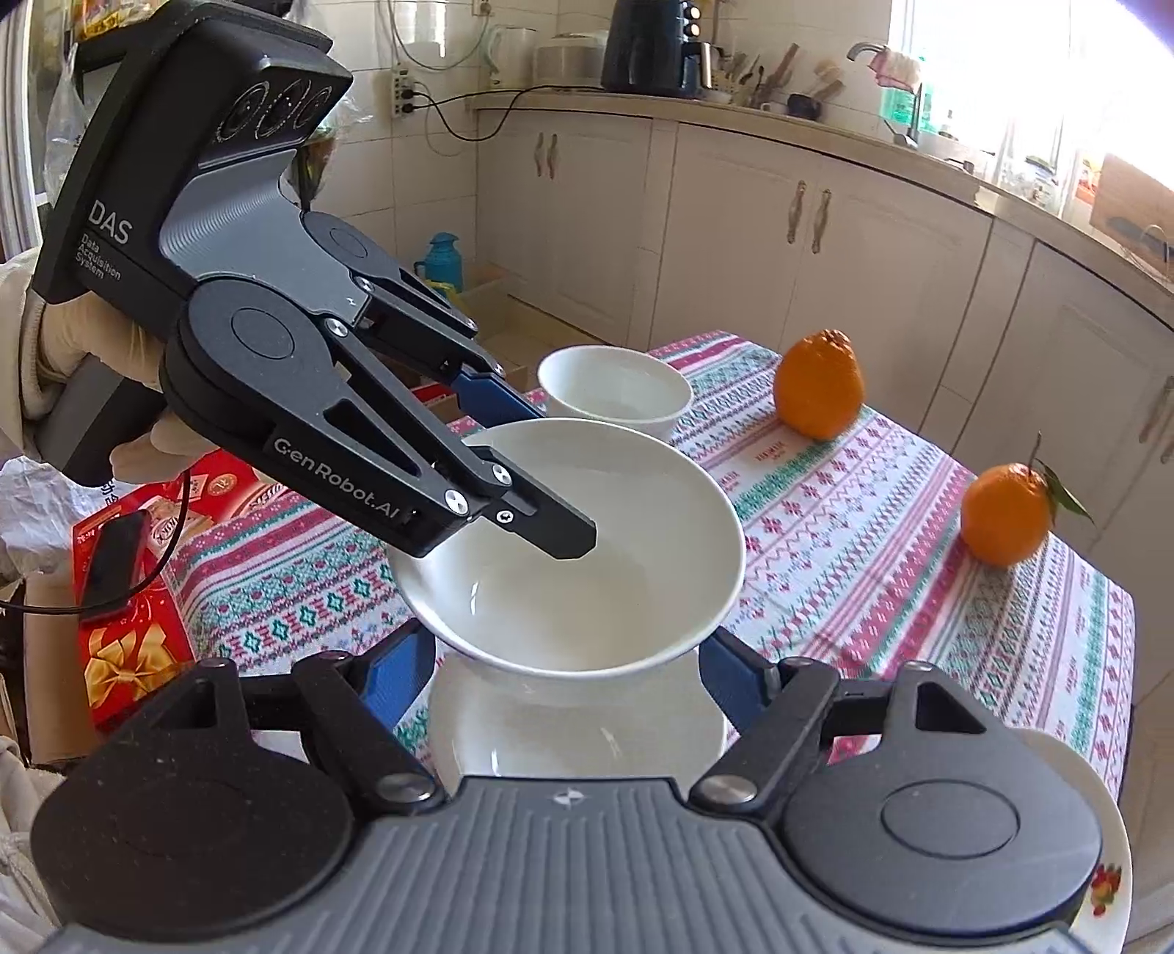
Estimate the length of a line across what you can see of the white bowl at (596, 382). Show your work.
Physical size ≈ 11.0 cm
Edge pixels: (537, 371), (691, 404)
Size in the image = √((691 − 537)² + (404 − 371)²) = 157 px
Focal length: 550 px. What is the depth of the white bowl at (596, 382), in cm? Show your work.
Distance from the camera = focal length × physical size ÷ size in the image = 550 × 11.0 ÷ 157 = 38.5 cm
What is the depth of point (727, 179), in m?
1.027
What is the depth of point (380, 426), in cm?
12.3
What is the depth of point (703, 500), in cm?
17.0
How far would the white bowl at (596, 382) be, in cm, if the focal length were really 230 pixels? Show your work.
Distance from the camera = focal length × physical size ÷ size in the image = 230 × 11.0 ÷ 157 = 16.1 cm
